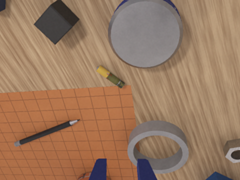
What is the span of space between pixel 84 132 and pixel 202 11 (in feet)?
0.849

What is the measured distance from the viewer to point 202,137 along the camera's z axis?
15.32 inches

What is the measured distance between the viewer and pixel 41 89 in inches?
14.86

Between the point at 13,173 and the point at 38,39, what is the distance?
0.315 m

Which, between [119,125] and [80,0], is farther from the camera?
[119,125]

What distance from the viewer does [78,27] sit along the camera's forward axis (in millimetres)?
317

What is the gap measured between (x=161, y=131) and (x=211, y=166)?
0.131 metres

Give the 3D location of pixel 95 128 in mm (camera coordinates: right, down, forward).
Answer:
(-40, 64, 406)

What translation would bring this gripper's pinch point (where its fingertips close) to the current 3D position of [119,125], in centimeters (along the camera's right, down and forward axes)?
(-0.1, 2.1, 27.4)

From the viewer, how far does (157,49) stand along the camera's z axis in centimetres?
28.3

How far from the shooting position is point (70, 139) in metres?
0.427

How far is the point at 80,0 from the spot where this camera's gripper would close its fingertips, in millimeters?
234

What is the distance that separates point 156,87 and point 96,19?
126mm

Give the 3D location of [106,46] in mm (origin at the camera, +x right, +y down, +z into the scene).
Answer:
(-18, -58, 327)

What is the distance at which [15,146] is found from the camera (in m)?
0.441

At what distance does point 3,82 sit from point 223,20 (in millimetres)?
325

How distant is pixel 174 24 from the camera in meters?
0.266

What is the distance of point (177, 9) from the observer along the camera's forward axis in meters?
0.291

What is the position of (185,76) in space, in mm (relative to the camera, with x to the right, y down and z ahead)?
(89, -18, 337)

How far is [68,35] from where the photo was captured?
1.065ft

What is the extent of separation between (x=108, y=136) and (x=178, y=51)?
0.604 feet
